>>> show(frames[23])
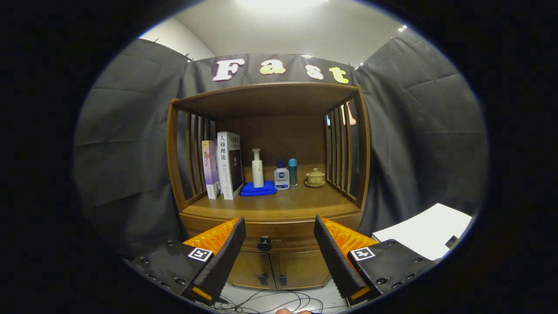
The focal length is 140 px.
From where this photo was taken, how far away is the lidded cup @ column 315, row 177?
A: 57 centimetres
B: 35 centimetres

A

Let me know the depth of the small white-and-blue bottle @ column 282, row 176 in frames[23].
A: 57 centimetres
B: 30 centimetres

A

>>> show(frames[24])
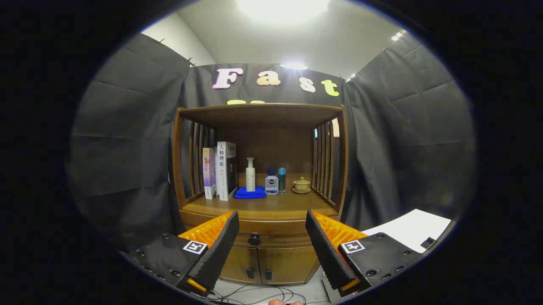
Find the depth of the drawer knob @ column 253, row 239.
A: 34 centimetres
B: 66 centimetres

A

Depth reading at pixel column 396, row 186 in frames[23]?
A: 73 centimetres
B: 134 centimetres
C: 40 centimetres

A

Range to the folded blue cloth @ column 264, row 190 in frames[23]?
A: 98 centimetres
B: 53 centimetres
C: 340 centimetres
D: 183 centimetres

B

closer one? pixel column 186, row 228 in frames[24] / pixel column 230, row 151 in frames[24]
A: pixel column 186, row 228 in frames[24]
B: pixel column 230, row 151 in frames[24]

A

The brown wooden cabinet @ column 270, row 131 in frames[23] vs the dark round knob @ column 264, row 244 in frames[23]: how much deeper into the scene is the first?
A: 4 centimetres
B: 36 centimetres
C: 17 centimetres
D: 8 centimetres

B

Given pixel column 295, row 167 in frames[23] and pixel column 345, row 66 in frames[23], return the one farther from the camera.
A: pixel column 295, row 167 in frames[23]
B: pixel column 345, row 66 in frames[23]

B

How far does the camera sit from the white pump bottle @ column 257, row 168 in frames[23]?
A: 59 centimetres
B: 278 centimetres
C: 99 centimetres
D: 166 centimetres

A

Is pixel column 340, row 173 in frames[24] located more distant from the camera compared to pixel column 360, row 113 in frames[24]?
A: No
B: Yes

A

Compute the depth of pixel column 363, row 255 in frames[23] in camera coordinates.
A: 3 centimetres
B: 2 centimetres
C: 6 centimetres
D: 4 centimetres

C

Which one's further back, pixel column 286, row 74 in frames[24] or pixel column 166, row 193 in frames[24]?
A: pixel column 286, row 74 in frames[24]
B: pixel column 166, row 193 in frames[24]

A

